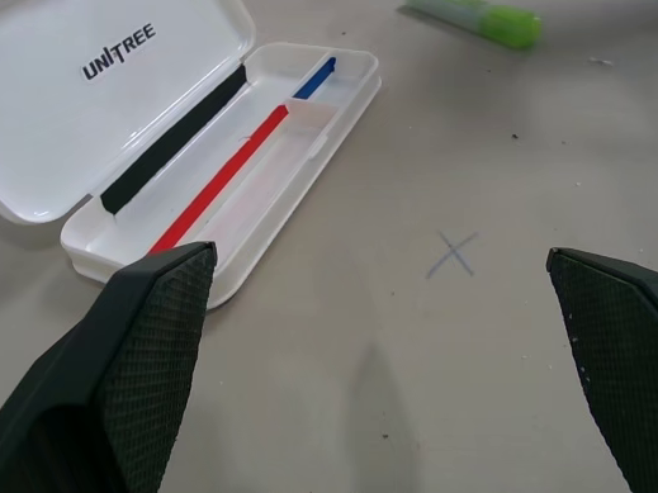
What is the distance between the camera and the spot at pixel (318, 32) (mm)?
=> 362 mm
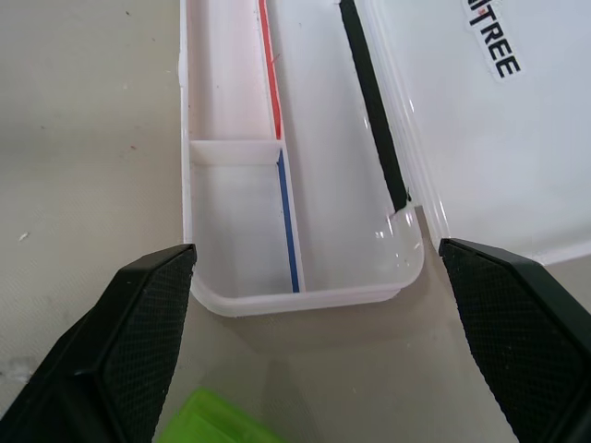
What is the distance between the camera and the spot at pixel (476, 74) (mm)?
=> 143 mm
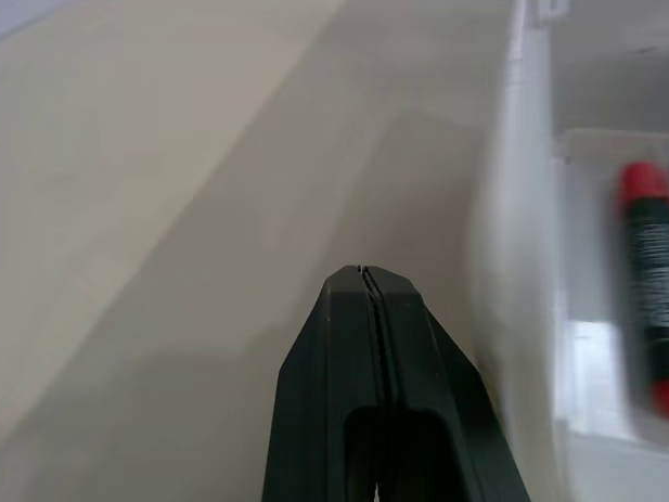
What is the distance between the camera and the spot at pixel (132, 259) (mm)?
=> 215 mm
